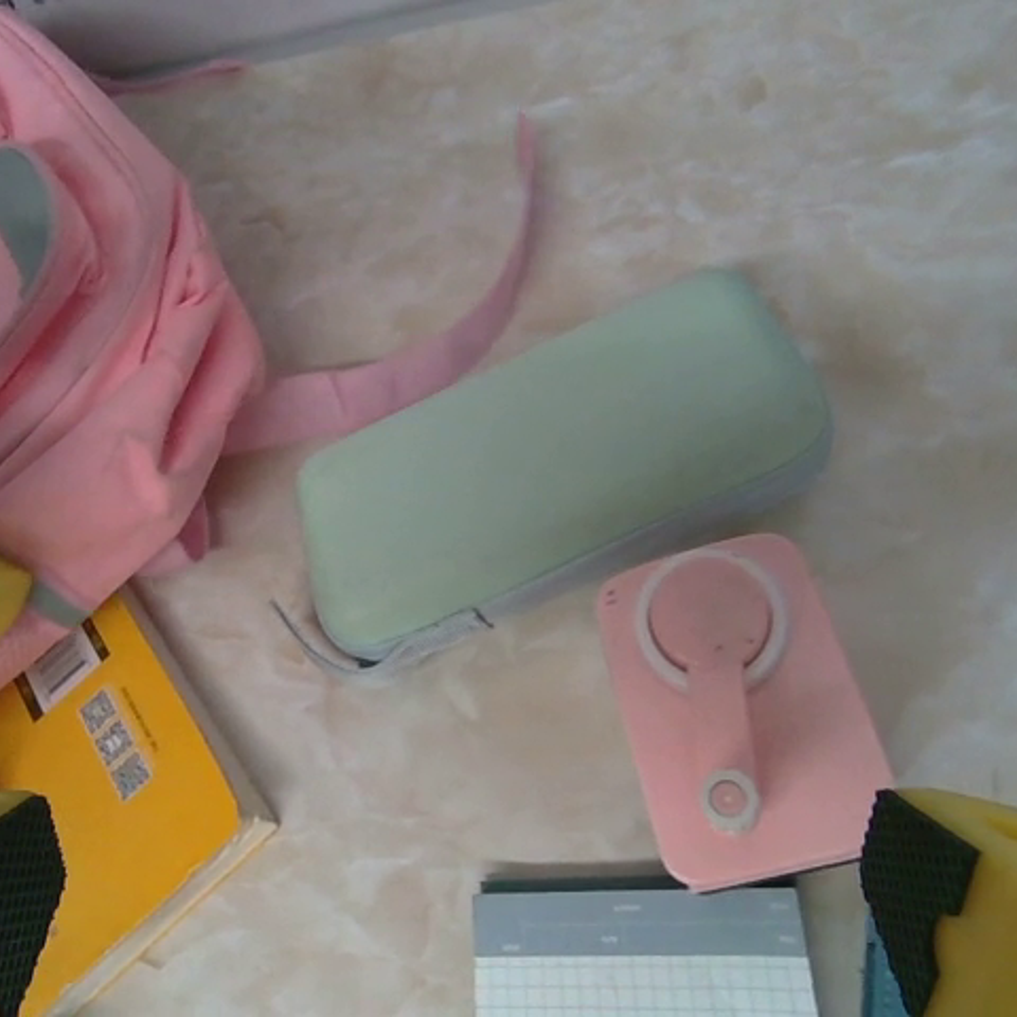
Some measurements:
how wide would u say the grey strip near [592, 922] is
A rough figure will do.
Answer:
I'd say 0.02 m.
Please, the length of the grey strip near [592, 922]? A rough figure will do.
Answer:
Somewhere around 0.09 m.
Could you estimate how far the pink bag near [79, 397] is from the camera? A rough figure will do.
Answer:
Depth: 0.29 m.
